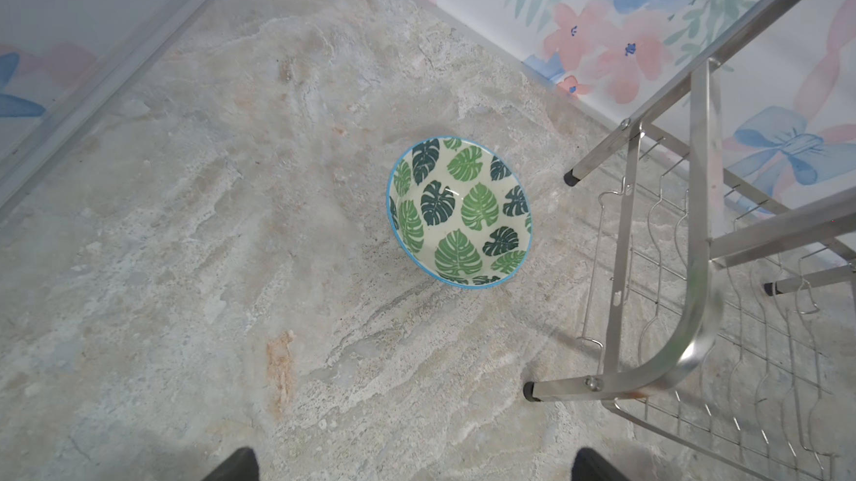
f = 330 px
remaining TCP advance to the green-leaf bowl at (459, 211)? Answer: about 23.8 centimeters
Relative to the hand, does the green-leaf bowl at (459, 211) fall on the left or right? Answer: right
